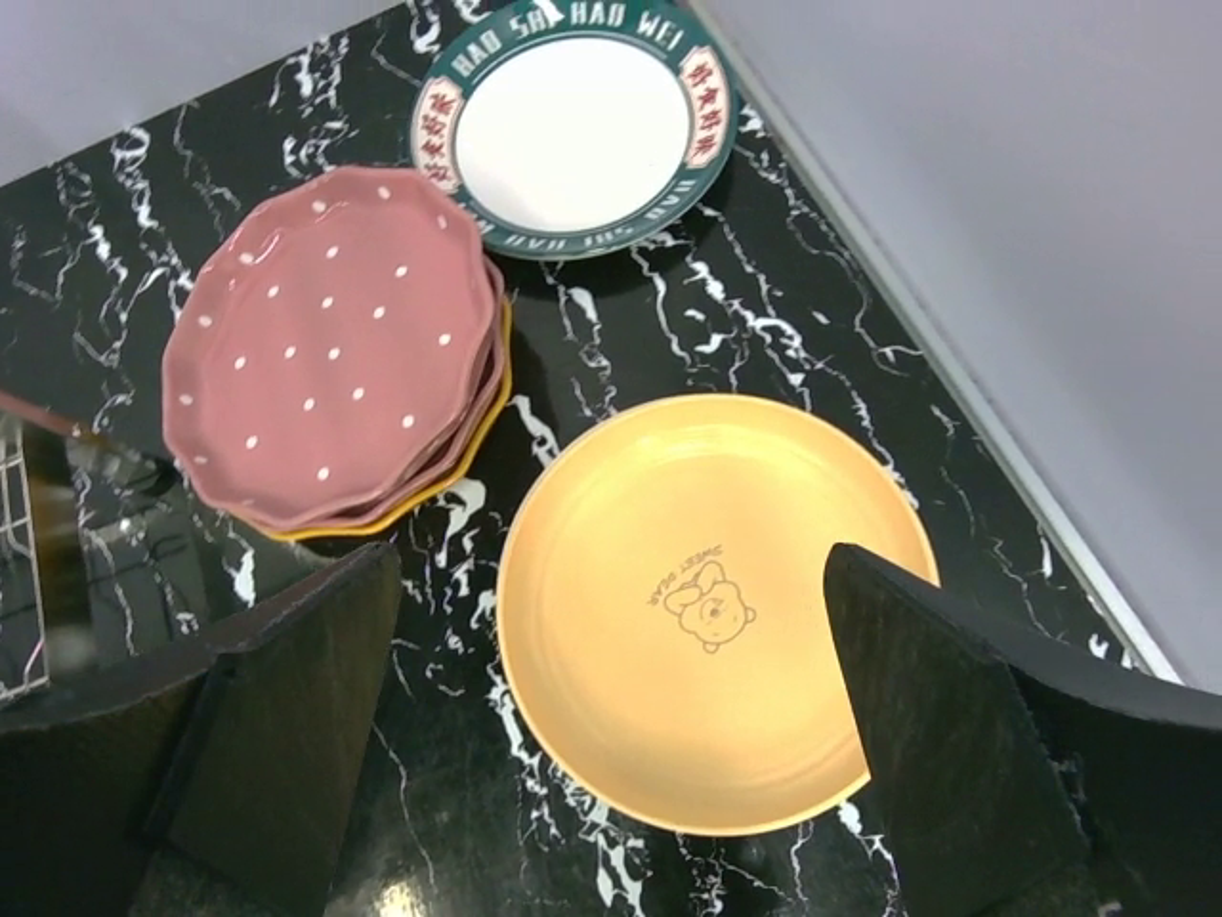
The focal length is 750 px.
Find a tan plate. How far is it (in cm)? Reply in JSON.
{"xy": [663, 631], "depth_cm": 36.0}
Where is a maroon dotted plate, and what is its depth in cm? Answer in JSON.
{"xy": [329, 344], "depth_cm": 38.9}
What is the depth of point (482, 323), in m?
0.354
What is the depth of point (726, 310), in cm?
42.3
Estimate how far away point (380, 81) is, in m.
0.504
